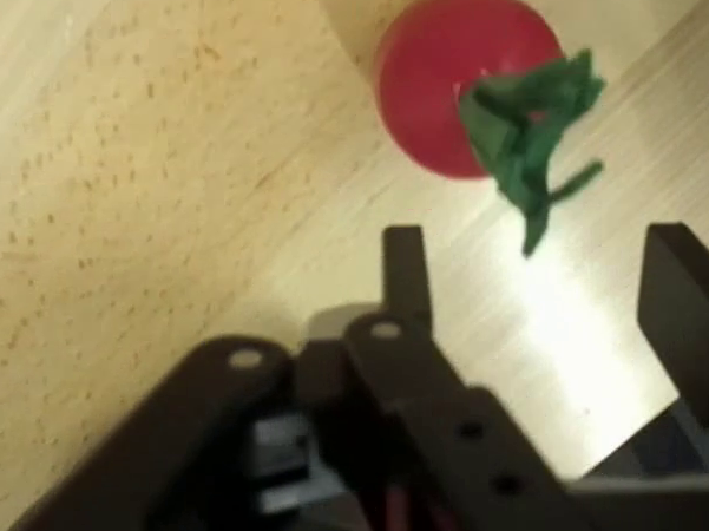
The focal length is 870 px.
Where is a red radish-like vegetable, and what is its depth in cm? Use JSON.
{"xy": [484, 92], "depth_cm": 18.1}
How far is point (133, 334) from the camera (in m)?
0.291
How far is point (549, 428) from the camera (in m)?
0.342
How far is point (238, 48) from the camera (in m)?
0.247
